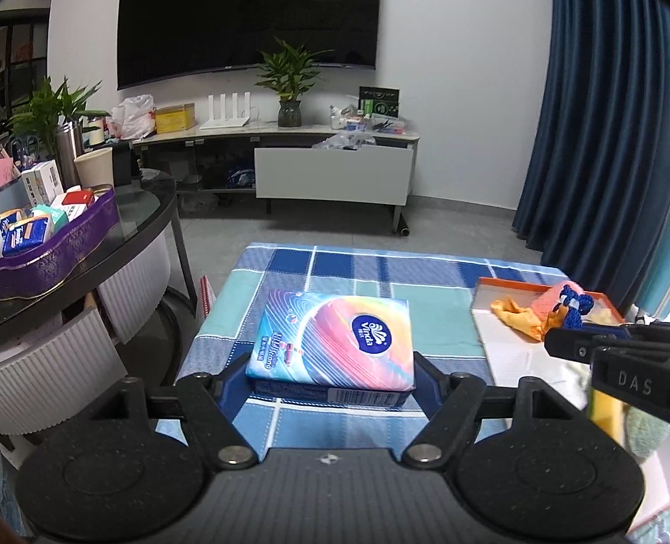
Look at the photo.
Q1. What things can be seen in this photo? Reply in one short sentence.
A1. The photo shows a gripper with a colourful pack, a checked cloth, a tray of small items, a basket on a dark table, a cabinet, plants, a router, a wall screen and a curtain.

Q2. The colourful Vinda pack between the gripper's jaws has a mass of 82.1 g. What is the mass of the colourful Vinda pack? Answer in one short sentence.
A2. The Vinda pack has a mass of 82.1 g.

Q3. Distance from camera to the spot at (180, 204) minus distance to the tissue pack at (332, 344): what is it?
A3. 1346 mm

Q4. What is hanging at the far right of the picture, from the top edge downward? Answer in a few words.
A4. A dark blue curtain

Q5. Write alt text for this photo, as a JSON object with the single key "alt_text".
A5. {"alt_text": "A black gripper holds a colourful Vinda pack above a blue checked cloth in a room with a cabinet, plants and a wall screen."}

